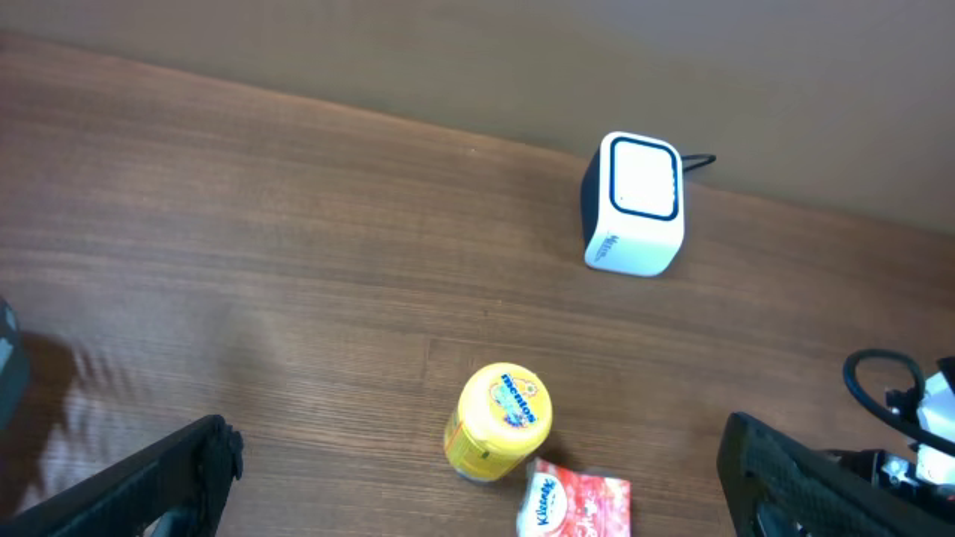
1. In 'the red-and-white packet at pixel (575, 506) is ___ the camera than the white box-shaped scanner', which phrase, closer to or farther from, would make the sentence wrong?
Farther from.
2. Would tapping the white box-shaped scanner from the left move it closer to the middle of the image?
No.
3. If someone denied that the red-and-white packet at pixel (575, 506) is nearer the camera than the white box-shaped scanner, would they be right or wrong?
Wrong.
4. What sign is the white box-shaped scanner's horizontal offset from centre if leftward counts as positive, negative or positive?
Negative.
